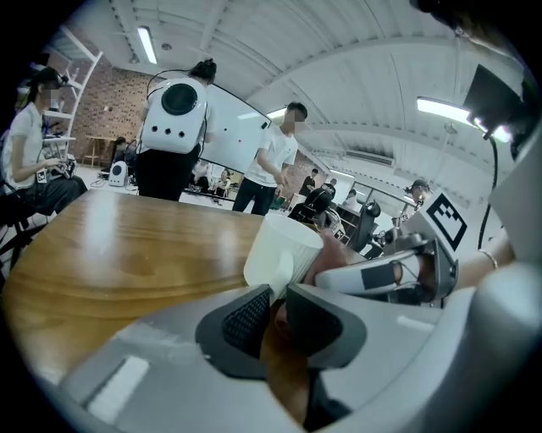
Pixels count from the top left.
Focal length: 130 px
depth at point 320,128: 115.2 in.
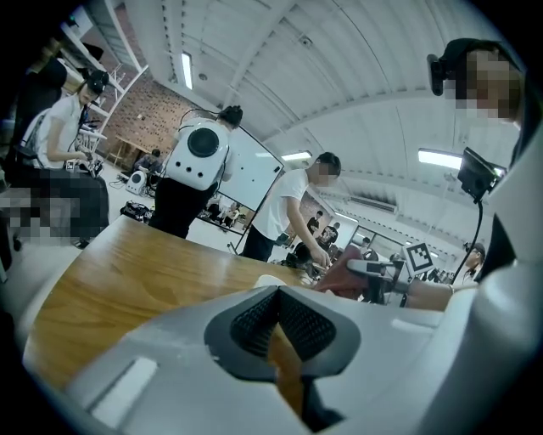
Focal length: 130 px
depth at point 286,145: 140.3 in.
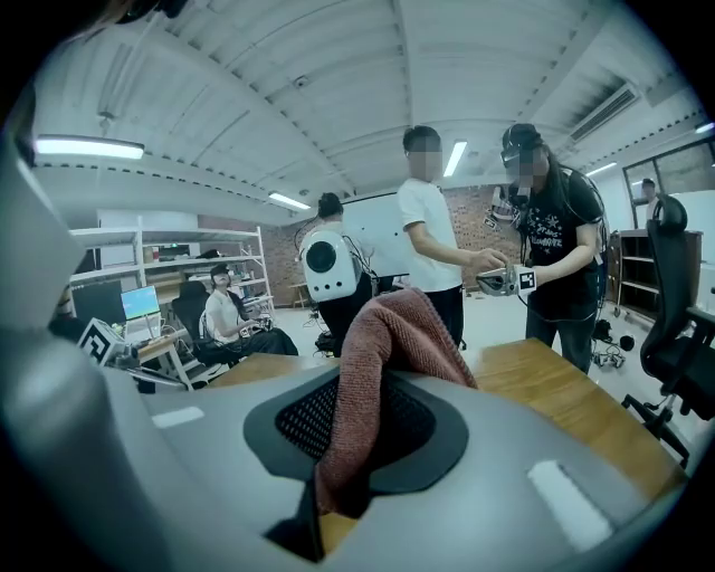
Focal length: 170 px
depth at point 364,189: 160.9 in.
